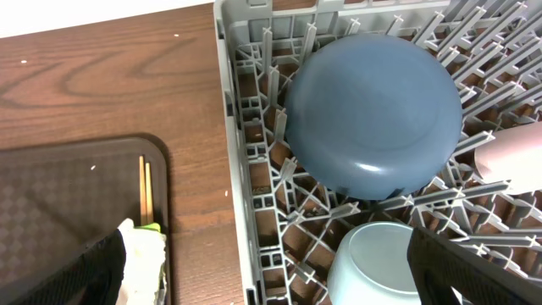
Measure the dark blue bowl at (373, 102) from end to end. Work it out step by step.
Actual span ≈ 17.9 cm
Endpoints: (288, 117), (461, 117)
Apparent span = 461 − 288 = 173 px
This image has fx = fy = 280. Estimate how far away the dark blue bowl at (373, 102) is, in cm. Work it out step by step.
Distance = focal length × actual span ÷ apparent span = 280 × 17.9 ÷ 173 = 29.0 cm
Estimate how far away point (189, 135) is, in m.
0.377
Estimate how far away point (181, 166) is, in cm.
36.4
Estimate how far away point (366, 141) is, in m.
0.271
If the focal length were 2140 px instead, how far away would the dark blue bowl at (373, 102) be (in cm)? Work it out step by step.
Distance = focal length × actual span ÷ apparent span = 2140 × 17.9 ÷ 173 = 221.4 cm
